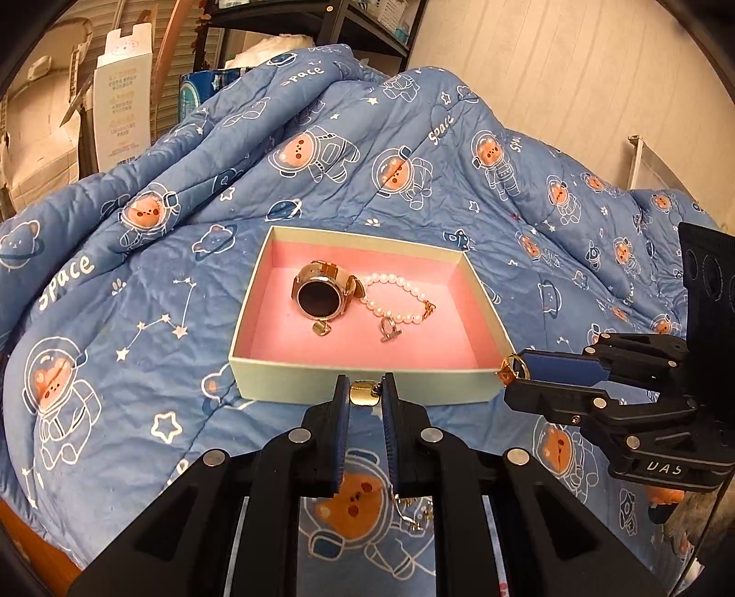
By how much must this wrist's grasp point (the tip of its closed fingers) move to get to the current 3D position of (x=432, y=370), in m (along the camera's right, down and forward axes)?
(0.040, 0.002, 0.035)

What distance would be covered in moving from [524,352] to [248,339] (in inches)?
7.08

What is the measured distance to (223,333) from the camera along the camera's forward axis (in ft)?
0.660

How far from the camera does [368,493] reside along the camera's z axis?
0.480ft

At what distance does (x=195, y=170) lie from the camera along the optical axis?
9.68 inches

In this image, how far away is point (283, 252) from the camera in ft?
0.861

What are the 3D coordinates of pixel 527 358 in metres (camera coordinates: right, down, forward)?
(0.091, 0.028, 0.140)

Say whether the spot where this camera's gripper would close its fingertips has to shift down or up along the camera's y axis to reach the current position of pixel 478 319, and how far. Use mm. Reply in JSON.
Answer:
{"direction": "up", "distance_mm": 25}

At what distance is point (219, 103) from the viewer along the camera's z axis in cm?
30.0

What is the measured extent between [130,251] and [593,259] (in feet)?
2.535

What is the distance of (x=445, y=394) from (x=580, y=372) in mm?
97

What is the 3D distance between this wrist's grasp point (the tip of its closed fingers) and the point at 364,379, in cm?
3.2

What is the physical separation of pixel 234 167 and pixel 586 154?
1.464 metres

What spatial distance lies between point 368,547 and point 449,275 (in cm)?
26.7

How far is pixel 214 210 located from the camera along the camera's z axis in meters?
0.288

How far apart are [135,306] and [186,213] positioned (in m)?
0.132

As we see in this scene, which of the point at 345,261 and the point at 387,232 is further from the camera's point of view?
the point at 387,232

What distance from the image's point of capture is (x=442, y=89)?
13.43 inches

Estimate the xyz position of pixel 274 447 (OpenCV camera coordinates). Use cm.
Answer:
(-2.7, 3.9, 7.1)

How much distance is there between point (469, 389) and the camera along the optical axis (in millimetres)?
189

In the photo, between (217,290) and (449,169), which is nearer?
(217,290)

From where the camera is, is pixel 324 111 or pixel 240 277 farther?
pixel 324 111

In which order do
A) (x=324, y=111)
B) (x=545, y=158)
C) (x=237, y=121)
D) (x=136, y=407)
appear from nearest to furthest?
(x=136, y=407)
(x=237, y=121)
(x=324, y=111)
(x=545, y=158)

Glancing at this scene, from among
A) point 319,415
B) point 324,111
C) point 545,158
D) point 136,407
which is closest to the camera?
point 319,415

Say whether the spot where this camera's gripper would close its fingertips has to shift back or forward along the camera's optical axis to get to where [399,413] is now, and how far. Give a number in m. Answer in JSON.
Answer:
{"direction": "back", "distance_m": 0.038}

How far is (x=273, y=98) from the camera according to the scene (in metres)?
0.284

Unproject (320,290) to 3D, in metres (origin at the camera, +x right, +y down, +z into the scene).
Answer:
(-0.037, -0.015, 0.222)
